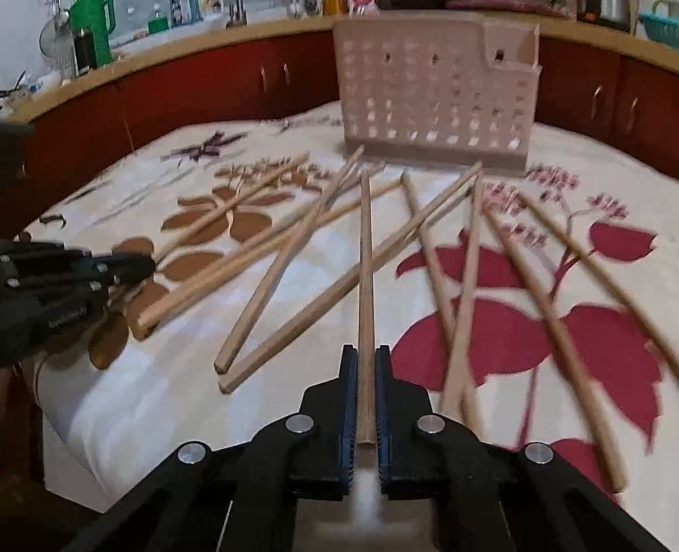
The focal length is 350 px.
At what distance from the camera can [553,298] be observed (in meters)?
0.166

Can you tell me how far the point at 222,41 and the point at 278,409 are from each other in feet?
2.817

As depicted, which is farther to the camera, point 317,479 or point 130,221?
point 130,221

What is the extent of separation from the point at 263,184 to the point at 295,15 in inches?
49.22

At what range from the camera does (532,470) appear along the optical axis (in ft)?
0.194

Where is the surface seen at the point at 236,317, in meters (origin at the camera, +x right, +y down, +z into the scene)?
(-0.056, 0.022, 0.183)

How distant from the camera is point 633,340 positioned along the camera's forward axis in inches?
5.18

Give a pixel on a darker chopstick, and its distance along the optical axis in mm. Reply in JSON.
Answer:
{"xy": [365, 268], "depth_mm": 180}

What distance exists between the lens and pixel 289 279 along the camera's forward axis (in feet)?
0.665

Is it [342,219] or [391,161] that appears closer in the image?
[342,219]

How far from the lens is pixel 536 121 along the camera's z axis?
60.3 cm

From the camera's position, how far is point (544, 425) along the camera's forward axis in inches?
4.48

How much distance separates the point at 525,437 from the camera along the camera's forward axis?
0.112 m

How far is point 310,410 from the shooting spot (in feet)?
0.299

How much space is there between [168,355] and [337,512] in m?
0.117

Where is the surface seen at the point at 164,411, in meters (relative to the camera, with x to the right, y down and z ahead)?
(-0.084, 0.063, 0.139)

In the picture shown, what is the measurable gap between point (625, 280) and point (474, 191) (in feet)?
0.447

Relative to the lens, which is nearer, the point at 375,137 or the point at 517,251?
the point at 517,251
